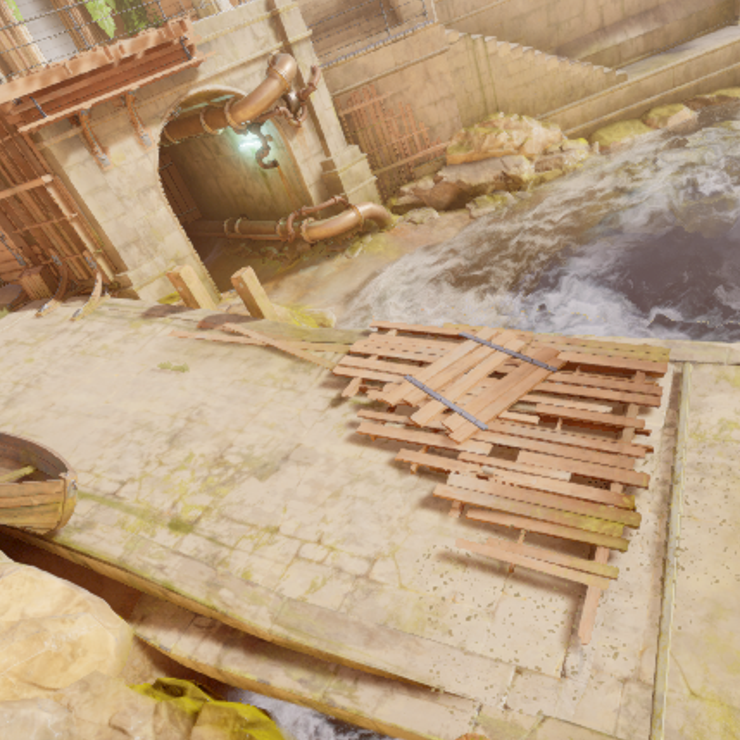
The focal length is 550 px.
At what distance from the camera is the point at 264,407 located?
9.69 m

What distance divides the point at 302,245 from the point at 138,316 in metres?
6.48

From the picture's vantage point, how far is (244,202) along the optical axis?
2087 cm

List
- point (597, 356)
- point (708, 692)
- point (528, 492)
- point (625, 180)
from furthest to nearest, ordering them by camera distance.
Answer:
1. point (625, 180)
2. point (597, 356)
3. point (528, 492)
4. point (708, 692)

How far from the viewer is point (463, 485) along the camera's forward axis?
7127mm

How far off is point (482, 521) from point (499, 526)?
229 mm

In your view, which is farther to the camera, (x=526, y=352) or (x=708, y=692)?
(x=526, y=352)

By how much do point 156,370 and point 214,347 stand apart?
3.99 feet

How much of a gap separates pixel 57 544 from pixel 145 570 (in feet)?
5.87

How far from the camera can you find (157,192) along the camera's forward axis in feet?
48.3

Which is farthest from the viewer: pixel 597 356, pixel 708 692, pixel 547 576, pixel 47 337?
pixel 47 337

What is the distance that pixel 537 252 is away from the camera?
15145 mm

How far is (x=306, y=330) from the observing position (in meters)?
11.6

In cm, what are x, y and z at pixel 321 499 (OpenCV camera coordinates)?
(-67, 185, 769)

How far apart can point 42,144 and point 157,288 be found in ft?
11.8

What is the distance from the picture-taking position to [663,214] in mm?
14007

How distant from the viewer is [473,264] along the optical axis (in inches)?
621

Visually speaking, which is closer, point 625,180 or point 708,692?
point 708,692

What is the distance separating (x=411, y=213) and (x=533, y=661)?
50.4ft

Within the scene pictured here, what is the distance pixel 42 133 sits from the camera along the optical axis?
12918 mm

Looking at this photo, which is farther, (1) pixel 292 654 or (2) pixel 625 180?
(2) pixel 625 180

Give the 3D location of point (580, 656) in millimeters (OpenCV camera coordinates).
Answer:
(2142, 2912, 5170)

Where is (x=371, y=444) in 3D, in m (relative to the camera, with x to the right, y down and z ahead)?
(0.05, 1.18, 8.45)
